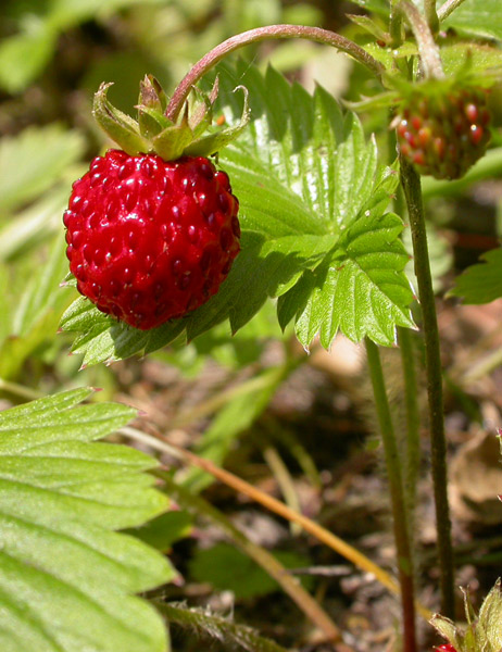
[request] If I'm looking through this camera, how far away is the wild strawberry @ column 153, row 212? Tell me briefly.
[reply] 8.9 cm, roughly.
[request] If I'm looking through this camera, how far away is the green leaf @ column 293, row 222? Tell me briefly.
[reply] 10.2 cm, roughly.
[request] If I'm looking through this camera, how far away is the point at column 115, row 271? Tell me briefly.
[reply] 9.0 cm, roughly.
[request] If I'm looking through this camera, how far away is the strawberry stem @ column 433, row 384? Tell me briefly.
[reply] 9.4 cm, roughly.
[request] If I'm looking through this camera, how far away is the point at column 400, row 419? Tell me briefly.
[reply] 10.9 cm, roughly.
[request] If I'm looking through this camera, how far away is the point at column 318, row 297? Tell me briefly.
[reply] 9.6 cm, roughly.
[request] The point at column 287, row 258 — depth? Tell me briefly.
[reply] The depth is 9.8 cm.
